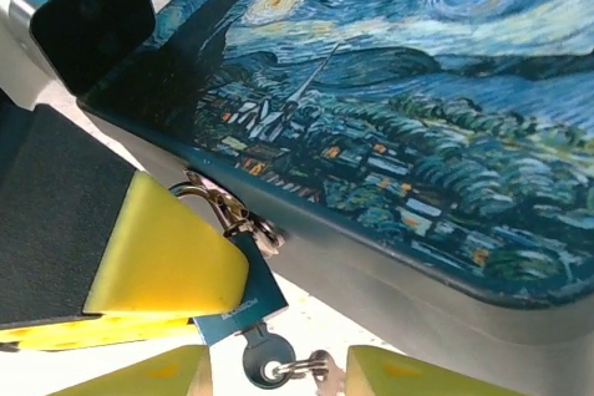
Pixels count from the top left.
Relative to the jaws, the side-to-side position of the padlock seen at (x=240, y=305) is 9 mm to the left.
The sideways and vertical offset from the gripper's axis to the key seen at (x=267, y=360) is 3 mm to the left and 28 mm down.
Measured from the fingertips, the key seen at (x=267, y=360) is 40 mm away.
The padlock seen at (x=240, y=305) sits 130 mm from the camera.
